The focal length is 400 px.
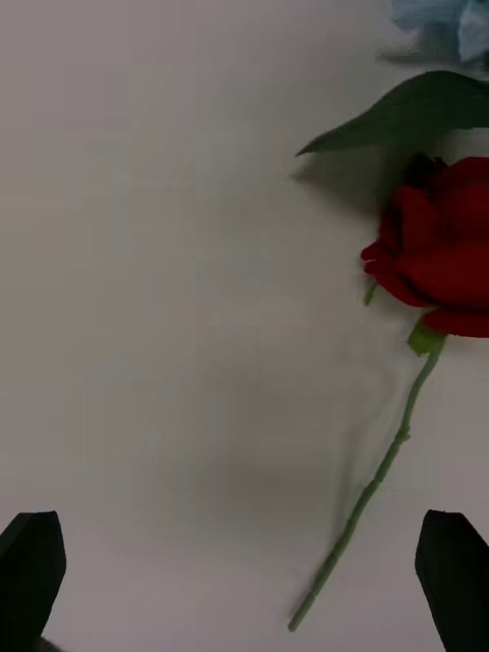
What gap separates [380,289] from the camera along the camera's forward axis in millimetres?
222

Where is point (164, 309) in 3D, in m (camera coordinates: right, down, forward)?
(-0.041, -0.009, 0.209)

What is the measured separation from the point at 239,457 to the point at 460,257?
160mm

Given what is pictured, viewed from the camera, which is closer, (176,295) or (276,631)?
(176,295)

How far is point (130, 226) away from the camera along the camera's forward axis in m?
0.196

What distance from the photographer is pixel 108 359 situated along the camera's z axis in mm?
212

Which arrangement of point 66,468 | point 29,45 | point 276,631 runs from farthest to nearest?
1. point 276,631
2. point 66,468
3. point 29,45

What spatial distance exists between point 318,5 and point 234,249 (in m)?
0.117

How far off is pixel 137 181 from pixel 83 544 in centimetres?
21.4

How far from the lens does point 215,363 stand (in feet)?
0.724

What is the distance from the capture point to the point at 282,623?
10.99 inches

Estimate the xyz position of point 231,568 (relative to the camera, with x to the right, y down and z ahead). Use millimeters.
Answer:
(-7, 160, 260)

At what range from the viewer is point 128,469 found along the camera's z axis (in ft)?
0.758

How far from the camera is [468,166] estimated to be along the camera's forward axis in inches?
6.33

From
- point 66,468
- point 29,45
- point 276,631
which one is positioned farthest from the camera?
point 276,631

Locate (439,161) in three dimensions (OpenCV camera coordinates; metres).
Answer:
(0.099, -0.083, 0.198)

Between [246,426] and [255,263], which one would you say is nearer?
[255,263]

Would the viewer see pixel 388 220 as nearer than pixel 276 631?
Yes

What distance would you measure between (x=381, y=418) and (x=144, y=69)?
226 mm

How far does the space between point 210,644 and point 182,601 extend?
0.045m

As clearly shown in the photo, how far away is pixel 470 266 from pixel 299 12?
0.453ft

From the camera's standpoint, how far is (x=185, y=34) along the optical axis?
177 mm

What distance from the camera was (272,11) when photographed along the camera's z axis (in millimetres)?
179
